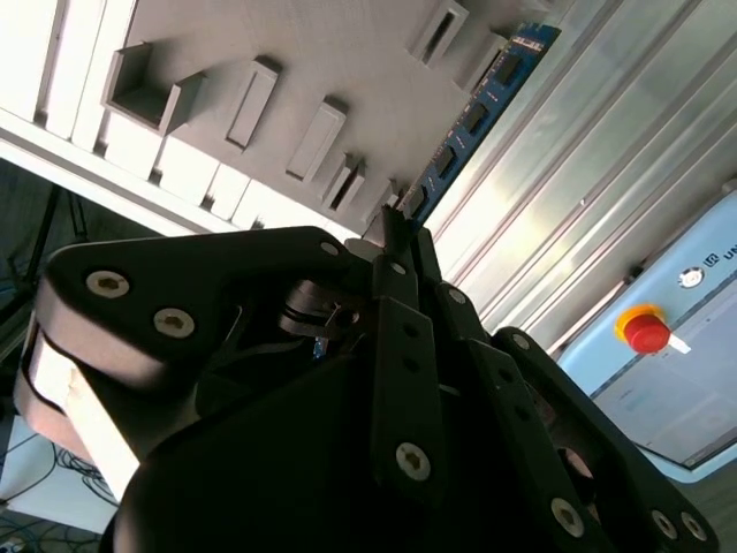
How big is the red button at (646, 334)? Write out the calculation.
Actual span ≈ 2.9 cm
Endpoints: (632, 320), (662, 349)
Span in the image = √((662 - 632)² + (349 - 320)²) = 42 px
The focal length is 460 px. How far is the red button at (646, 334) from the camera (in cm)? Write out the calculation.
Distance = focal length · actual span / span in the image = 460 · 2.9 / 42 = 31.8 cm
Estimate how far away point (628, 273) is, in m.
0.363
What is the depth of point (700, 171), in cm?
31.8
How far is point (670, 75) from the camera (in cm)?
28.5
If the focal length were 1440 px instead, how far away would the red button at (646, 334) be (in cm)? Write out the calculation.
Distance = focal length · actual span / span in the image = 1440 · 2.9 / 42 = 99.4 cm
